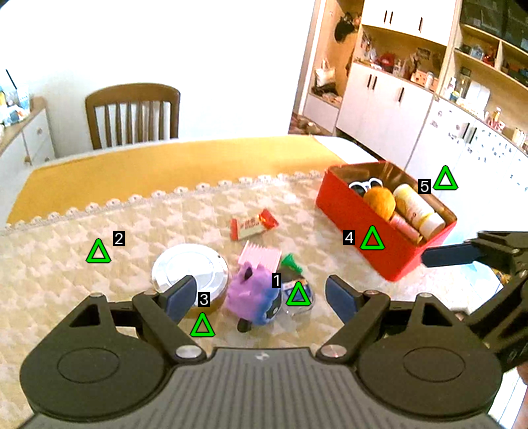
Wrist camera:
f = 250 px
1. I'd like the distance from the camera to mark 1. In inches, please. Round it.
about 9 in
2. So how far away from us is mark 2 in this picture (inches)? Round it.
about 10 in
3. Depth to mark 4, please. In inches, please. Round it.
about 11 in
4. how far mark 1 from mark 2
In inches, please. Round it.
about 9 in
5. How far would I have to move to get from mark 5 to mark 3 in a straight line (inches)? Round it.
about 82 in
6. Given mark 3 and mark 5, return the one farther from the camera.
mark 5
